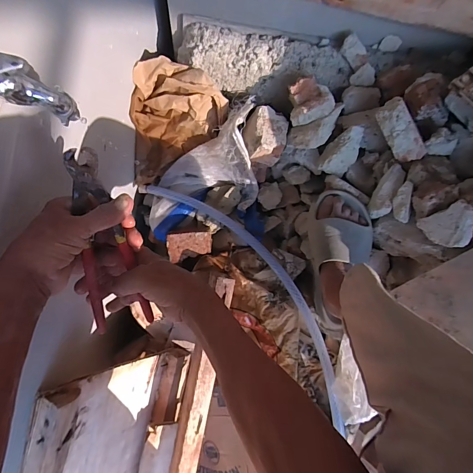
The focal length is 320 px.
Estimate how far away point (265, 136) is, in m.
0.617
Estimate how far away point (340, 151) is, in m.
0.618
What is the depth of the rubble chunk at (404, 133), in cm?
55.8
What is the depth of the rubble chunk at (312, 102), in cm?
61.1
